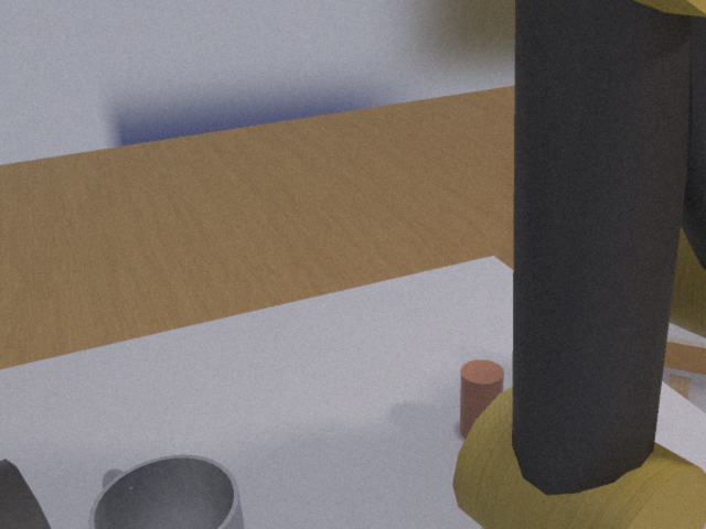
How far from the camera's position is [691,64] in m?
0.30

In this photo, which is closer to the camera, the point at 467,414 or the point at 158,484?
the point at 158,484

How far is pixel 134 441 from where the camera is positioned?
0.65 meters

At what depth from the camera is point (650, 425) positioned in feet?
1.25

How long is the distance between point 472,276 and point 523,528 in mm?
495

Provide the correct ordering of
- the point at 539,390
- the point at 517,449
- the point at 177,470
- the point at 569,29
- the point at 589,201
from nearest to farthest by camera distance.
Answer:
1. the point at 569,29
2. the point at 589,201
3. the point at 539,390
4. the point at 517,449
5. the point at 177,470

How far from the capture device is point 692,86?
0.30 m

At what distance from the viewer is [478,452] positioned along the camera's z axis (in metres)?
0.43

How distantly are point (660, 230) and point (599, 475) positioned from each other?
132 millimetres

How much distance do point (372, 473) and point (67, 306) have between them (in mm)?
2382

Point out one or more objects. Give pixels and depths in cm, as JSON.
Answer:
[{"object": "cylinder", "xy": [478, 390], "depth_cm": 60.1}]

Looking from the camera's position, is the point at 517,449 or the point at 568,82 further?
the point at 517,449

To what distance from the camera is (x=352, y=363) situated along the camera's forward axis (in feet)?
2.42

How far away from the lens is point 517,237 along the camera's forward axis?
35.4cm

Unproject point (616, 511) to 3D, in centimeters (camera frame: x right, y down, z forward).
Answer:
(12.6, 11.9, 37.2)

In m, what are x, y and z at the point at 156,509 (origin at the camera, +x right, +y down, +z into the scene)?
(-0.130, 0.162, 0.511)

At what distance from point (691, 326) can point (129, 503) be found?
35.6 centimetres

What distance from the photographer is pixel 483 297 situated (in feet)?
2.75
